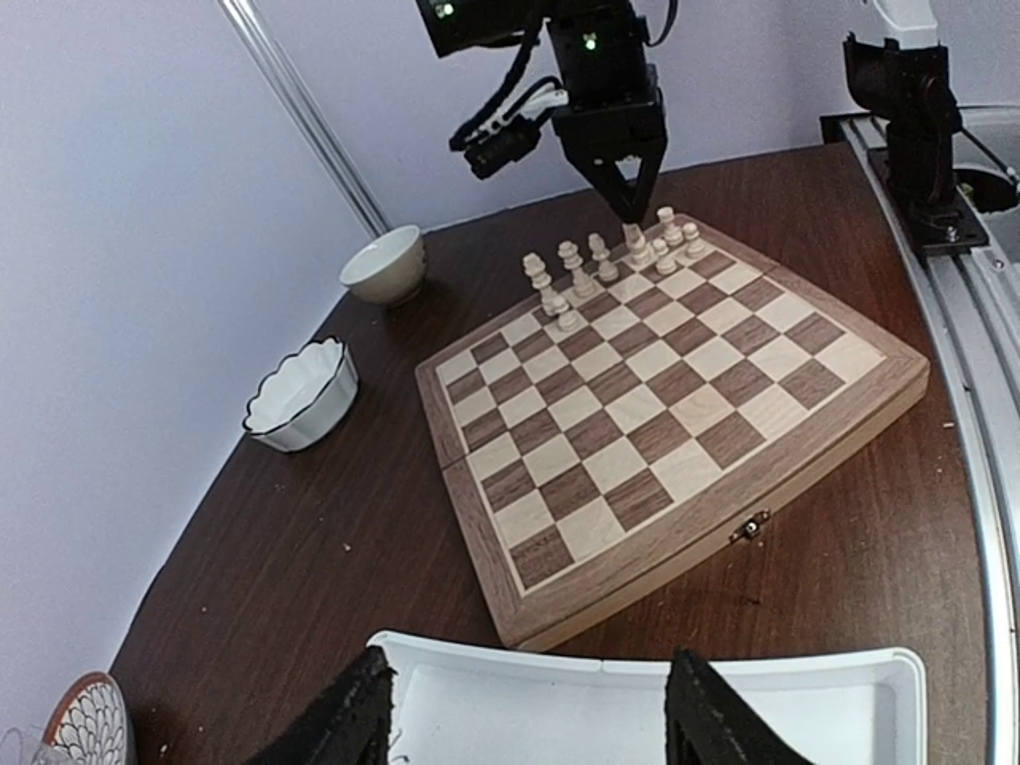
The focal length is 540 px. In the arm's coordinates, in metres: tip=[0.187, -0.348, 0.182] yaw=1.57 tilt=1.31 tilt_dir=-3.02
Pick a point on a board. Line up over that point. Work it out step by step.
Board: at (611, 450)
Spot straight below the gripper: below the picture
Offset right in the picture ≈ -0.010 m
Offset up in the picture ≈ 0.182 m
Picture right, in the arm's axes = (cos(yaw), sin(yaw)) = (cos(1.57), sin(1.57)) = (0.001, 1.000)
Picture up, in the arm's axes = (-sin(yaw), cos(yaw)) = (-1.000, 0.001)
Move = offset right · picture right + offset up · picture up = -0.010 · (0.001, 1.000) + 0.182 · (-1.000, 0.001) = (-0.182, -0.010) m
Goal = tip + move = (0.187, -0.348) + (-0.182, -0.010) = (0.005, -0.358) m
Length of the move = √((-0.182)² + (-0.010)²) = 0.182 m
Lined up before moving (within 0.02 m)? 0.182 ≥ 0.02, so no
